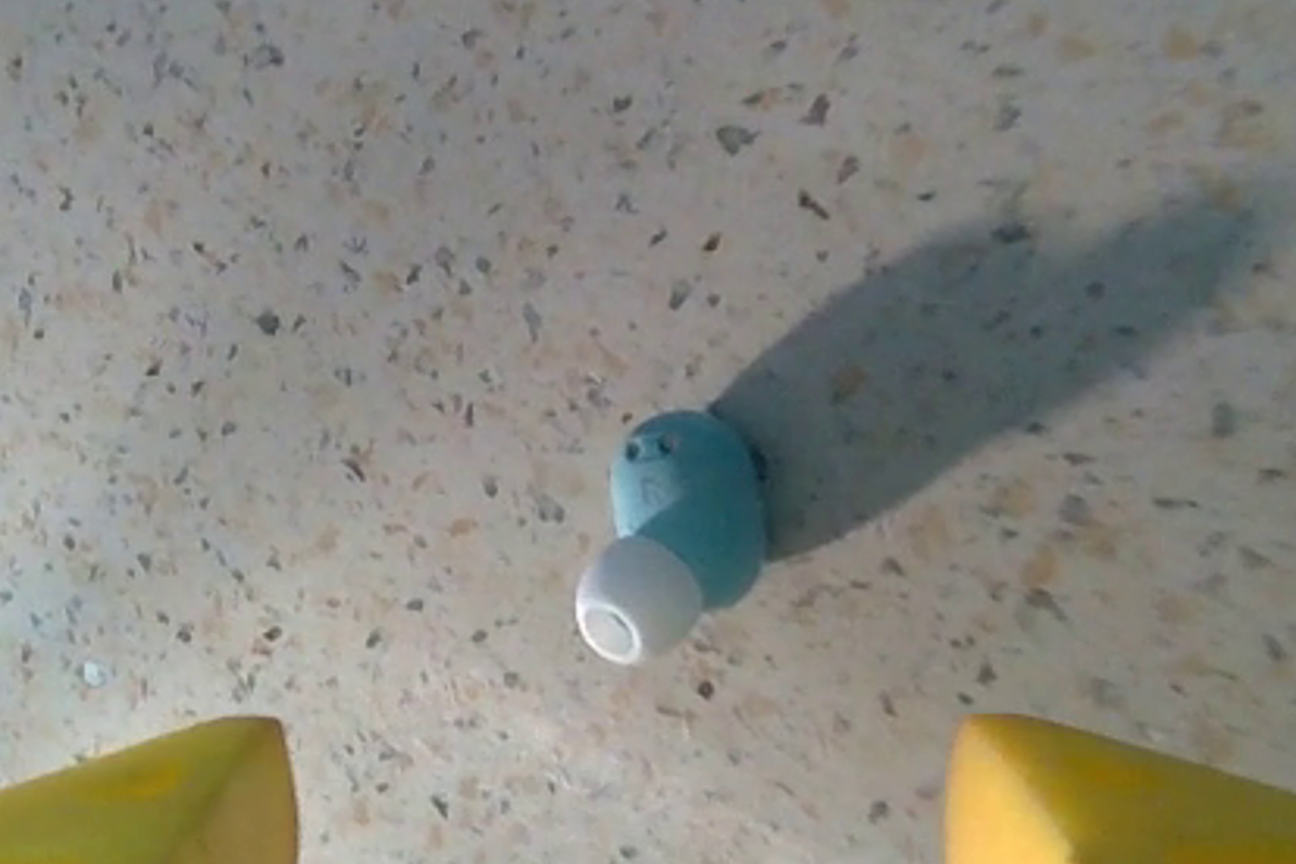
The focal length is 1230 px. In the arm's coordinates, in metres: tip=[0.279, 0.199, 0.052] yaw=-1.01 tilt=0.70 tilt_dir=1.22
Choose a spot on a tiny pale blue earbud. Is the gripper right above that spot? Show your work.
Tiny pale blue earbud: pixel (690, 549)
Where the gripper would land: (801, 673)
Error right in the picture ≈ -0.007 m
Error up in the picture ≈ 0.014 m
Picture right, in the arm's axes = (cos(yaw), sin(yaw)) = (cos(-1.01), sin(-1.01)) = (0.532, -0.847)
Picture up, in the arm's axes = (-sin(yaw), cos(yaw)) = (0.847, 0.532)
Move = error right × picture right + error up × picture up = -0.007 × (0.532, -0.847) + 0.014 × (0.847, 0.532) = (0.008, 0.013) m
Target = tip + move = (0.279, 0.199) + (0.008, 0.013) = (0.287, 0.212) m
Length of the move = √(0.008² + 0.013²) = 0.015 m
Lined up (within 0.02 m)? 0.015 < 0.02, so yes
